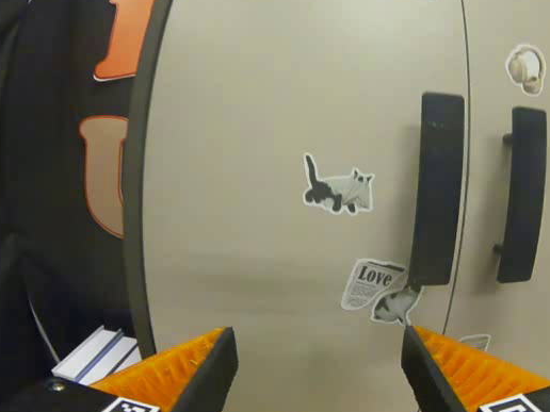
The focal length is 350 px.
<question>Quick one: depth of pixel (100, 249)? Answer in millimetres.</question>
<answer>From the viewpoint of this photo, pixel (100, 249) is 531 mm away.</answer>
<question>In this photo, does the pale cabinet at (304, 132) lie less than 100 mm from the point the shot was taken from? Answer yes or no.</question>
<answer>no</answer>
<question>In this picture, how far from the camera is pixel (249, 342)? Answer in millimetres.</question>
<answer>From the look of it, pixel (249, 342) is 189 mm from the camera.</answer>
<question>How far from the camera would you say pixel (345, 179) is? Answer in millimetres.</question>
<answer>The distance between the lens and pixel (345, 179) is 171 mm.</answer>
<question>Find the distance between pixel (122, 61) and the camera. Answer in millimetres.</question>
<answer>Pixel (122, 61) is at a depth of 469 mm.</answer>
<question>Is pixel (184, 289) out past 300 mm from the camera? Answer yes or no.</question>
<answer>no</answer>
<question>Depth to pixel (62, 300), please. Answer in millimetres.</question>
<answer>Pixel (62, 300) appears at a camera distance of 544 mm.</answer>
